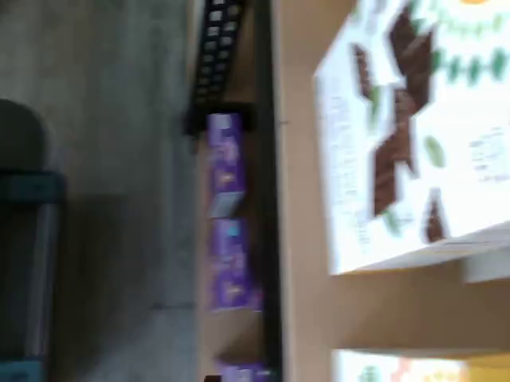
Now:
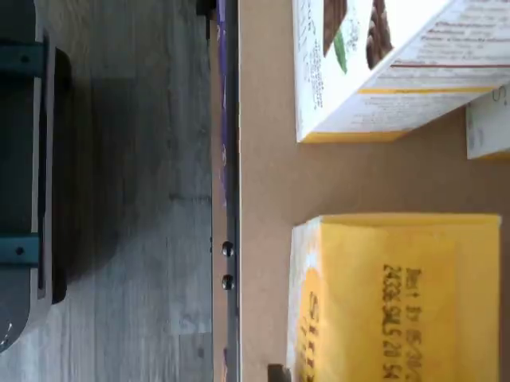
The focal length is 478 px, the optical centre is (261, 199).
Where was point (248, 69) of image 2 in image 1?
[292, 217]
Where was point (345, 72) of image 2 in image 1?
[400, 238]
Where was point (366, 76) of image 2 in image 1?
[424, 245]
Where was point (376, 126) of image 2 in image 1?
[407, 267]
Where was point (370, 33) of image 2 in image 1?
[430, 221]
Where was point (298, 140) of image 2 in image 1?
[333, 272]
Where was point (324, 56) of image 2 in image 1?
[372, 219]
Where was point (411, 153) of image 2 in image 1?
[425, 283]
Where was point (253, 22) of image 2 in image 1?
[294, 180]
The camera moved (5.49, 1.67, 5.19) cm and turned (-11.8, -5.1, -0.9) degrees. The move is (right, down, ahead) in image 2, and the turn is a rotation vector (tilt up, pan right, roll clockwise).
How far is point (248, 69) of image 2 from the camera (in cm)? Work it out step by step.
Same point in image 1: (292, 217)
Lens distortion: small
Corrected for the turn = (292, 217) rotated by (11.8, 5.1, 0.9) degrees = (336, 118)
Parallax in x = 336 − 248 = 88 px
Pixels from centre = 336 − 261 = 75 px
Depth = (focal length × move right − pixels from centre × move ahead) / parallax = (478 × 5.49 − 75 × 5.19) / 88 = (2624.22 − 389.25) / 88 = 2234.97 / 88 = 25.4 cm
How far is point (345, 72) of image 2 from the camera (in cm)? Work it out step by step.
Same point in image 1: (400, 238)
Lens distortion: small
Corrected for the turn = (400, 238) rotated by (11.8, 5.1, 0.9) degrees = (448, 141)
Parallax in x = 448 − 345 = 103 px
Pixels from centre = 448 − 261 = 187 px
Depth = (focal length × move right − pixels from centre × move ahead) / parallax = (478 × 5.49 − 187 × 5.19) / 103 = (2624.22 − 970.53) / 103 = 1653.69 / 103 = 16.1 cm
